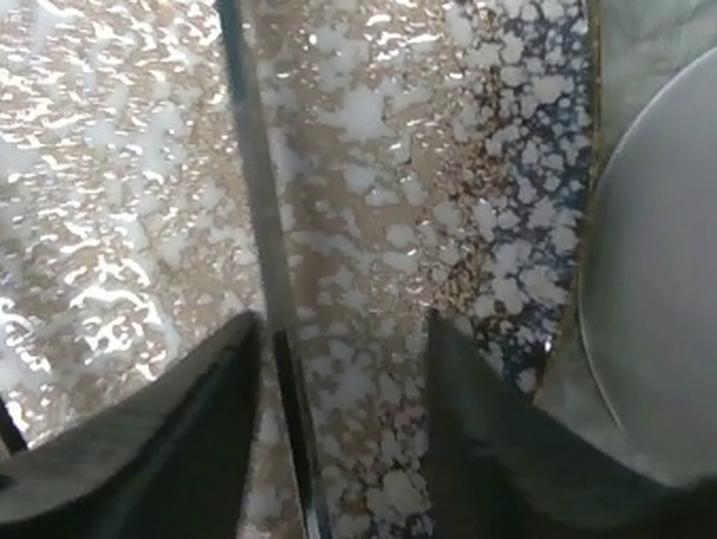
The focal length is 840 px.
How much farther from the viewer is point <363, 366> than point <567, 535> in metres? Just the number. 0.12
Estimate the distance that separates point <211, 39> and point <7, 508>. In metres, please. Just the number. 0.10
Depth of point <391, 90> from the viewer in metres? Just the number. 0.15
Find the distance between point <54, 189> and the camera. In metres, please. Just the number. 0.15
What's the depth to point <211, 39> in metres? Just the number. 0.15
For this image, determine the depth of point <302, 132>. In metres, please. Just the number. 0.15
